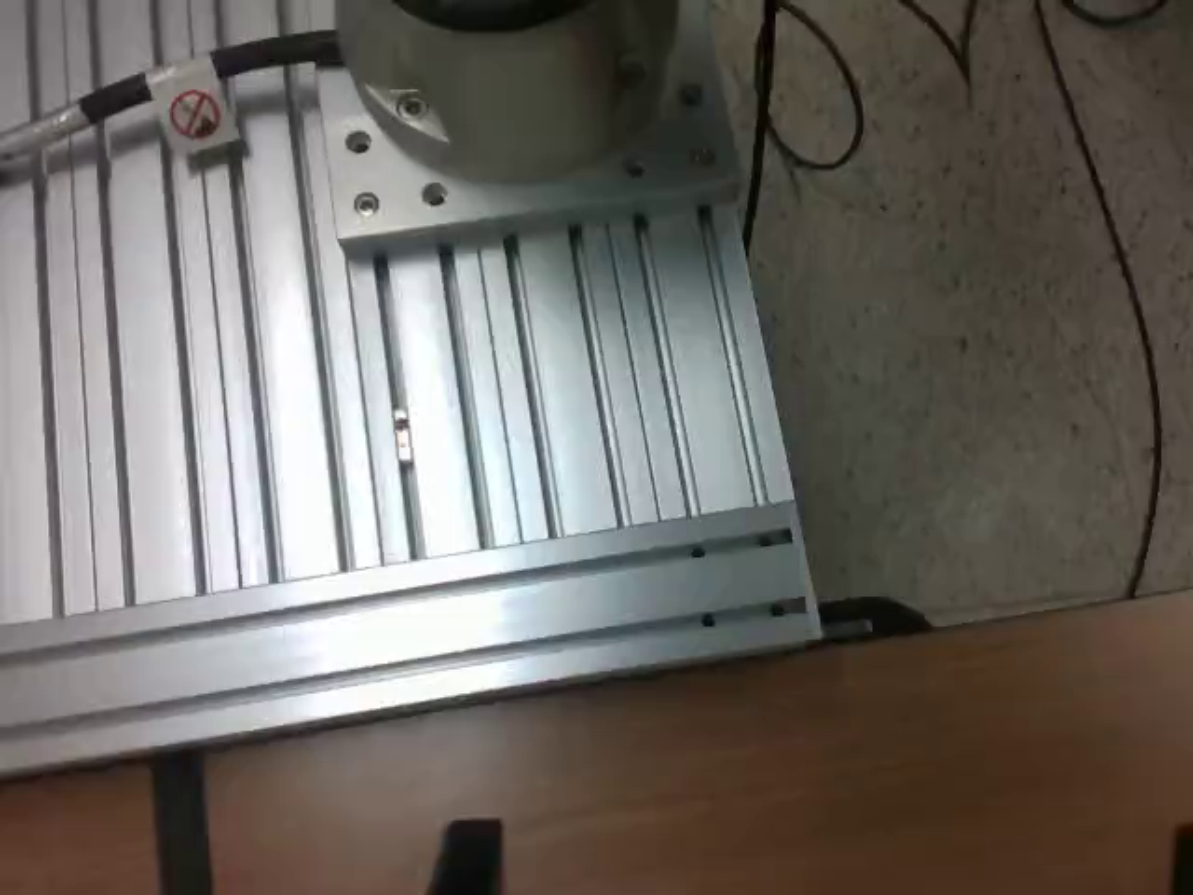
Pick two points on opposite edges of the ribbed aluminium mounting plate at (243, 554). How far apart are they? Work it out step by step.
Actual span ≈ 29.9 cm
Edges: (307, 67), (410, 706)
Span in the image = √((410 - 307)² + (706 - 67)²) = 647 px
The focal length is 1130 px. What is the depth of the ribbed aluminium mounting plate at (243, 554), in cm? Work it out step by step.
Distance = focal length · actual span / span in the image = 1130 · 29.9 / 647 = 52.2 cm
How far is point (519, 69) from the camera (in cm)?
43.8
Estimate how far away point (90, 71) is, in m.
0.55
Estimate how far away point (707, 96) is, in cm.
51.2
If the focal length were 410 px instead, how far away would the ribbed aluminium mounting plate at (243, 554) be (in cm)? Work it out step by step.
Distance = focal length · actual span / span in the image = 410 · 29.9 / 647 = 18.9 cm
